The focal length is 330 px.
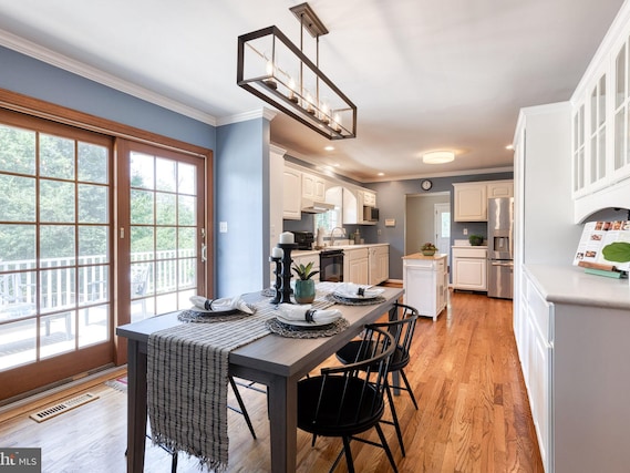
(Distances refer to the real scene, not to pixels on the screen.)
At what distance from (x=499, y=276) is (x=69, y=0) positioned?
20.3 feet

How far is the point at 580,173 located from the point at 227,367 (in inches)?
101

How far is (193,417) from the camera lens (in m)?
1.28

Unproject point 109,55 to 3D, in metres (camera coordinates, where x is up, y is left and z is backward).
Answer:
(1.28, 1.46, -2.35)

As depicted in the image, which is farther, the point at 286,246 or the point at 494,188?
the point at 494,188

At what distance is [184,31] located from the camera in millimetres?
2088

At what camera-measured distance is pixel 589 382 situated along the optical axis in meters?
1.34

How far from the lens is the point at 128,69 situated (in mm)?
2539

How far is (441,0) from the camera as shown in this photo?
1.76m

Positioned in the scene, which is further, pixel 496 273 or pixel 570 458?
pixel 496 273

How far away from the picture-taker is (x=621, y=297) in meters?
1.32

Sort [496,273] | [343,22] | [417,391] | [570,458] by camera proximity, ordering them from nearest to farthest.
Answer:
[570,458] → [343,22] → [417,391] → [496,273]

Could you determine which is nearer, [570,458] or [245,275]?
[570,458]

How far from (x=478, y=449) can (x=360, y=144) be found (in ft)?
12.6

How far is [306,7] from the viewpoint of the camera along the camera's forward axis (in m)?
1.80

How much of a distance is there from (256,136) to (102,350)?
2.40 meters

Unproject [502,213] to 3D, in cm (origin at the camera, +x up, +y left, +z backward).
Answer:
(40, -319, -556)

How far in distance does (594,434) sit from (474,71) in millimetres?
2453

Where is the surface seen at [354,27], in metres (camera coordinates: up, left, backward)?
(1.28, -0.24, -2.00)

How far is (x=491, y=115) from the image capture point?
3.52 meters

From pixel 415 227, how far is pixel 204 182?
646cm

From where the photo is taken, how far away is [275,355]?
1174 millimetres

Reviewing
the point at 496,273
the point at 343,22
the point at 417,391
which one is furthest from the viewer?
the point at 496,273
